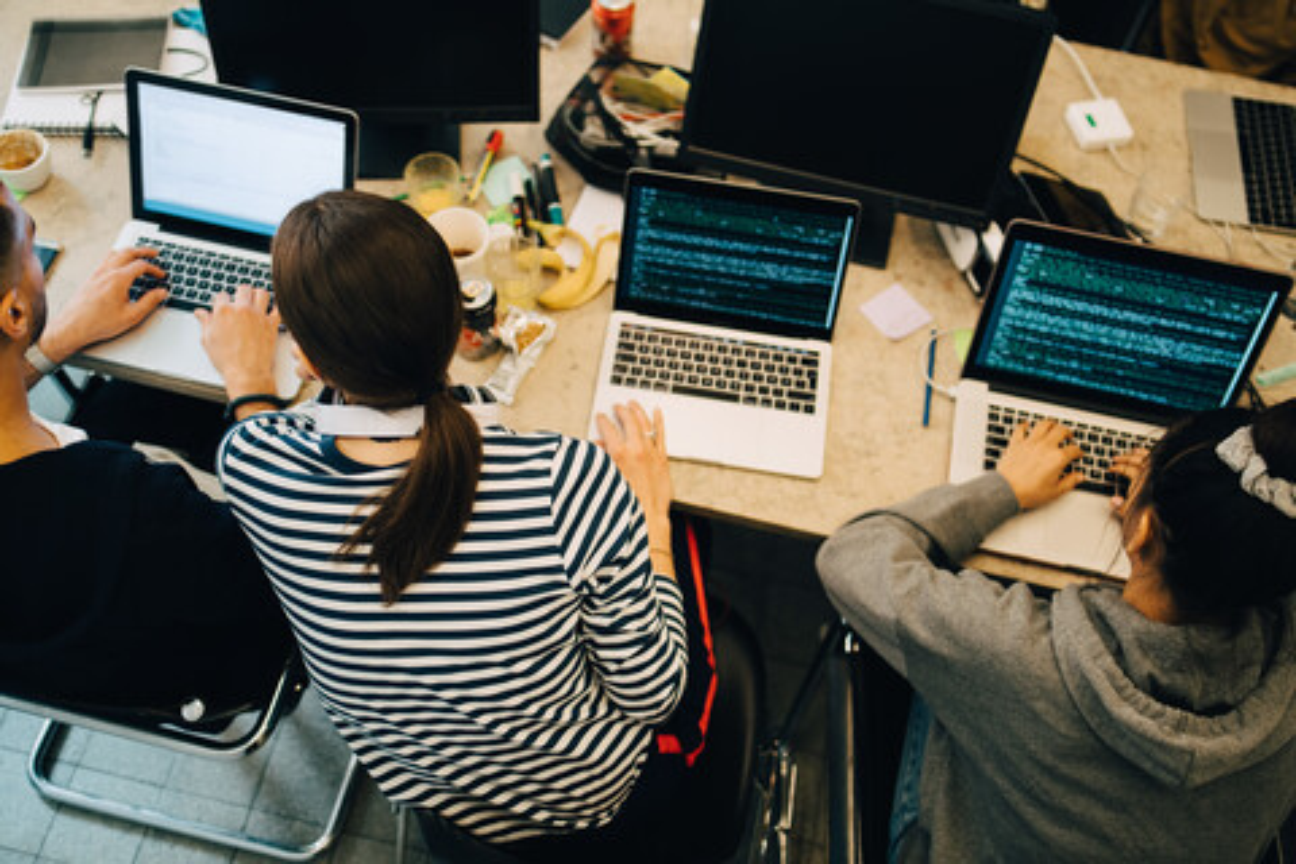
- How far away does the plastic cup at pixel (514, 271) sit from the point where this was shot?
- 1.69m.
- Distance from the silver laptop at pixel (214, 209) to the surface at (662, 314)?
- 0.61m.
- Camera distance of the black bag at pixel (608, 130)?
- 1.78m.
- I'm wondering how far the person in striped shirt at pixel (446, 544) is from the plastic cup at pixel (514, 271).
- 0.60m.
